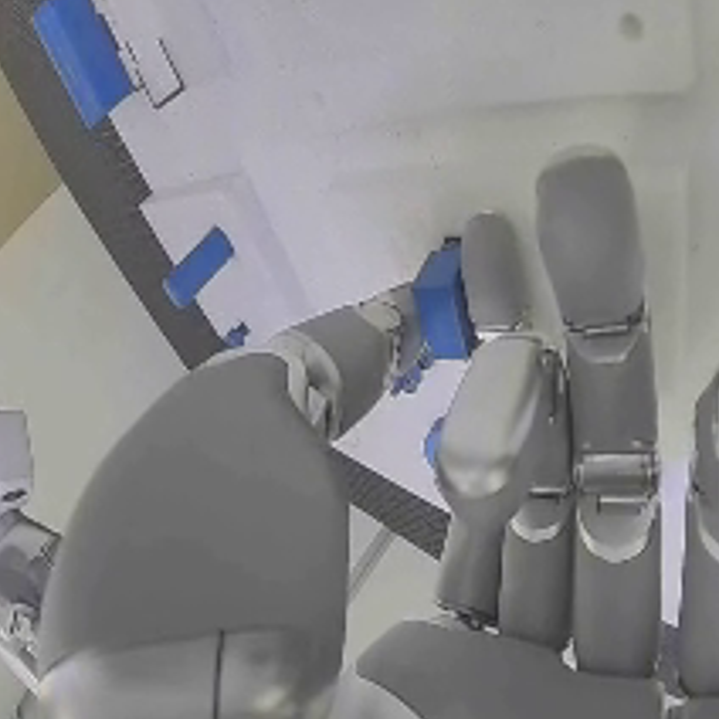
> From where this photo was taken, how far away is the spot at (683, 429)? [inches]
4.4 in
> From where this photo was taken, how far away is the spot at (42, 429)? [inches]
45.7 in
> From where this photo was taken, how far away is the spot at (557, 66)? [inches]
3.0 in
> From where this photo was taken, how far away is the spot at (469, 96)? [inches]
3.7 in
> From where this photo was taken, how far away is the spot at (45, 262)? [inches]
45.8 in
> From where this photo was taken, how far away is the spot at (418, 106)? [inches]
4.1 in
